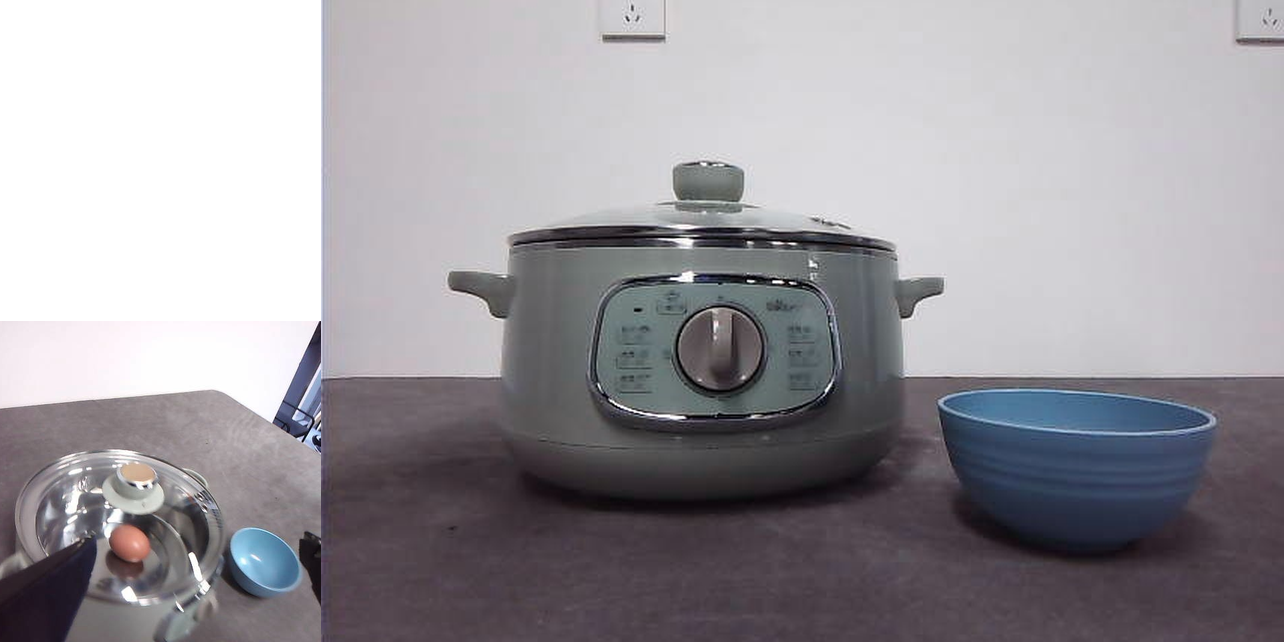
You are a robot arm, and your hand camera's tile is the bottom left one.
- the egg seen at column 129, row 542 left-right relation to gripper: Left.
- the egg seen at column 129, row 542 forward distance from tips along the gripper's pointing direction: 234 mm.
